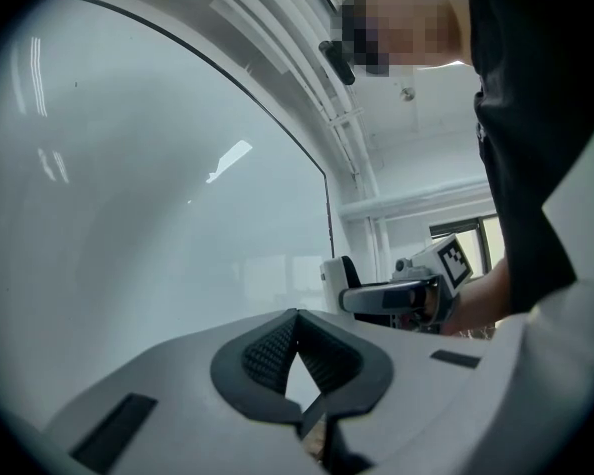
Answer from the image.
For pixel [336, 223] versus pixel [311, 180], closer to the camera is pixel [311, 180].
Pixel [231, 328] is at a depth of 0.07 m.
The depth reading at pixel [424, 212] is 1.78 m.
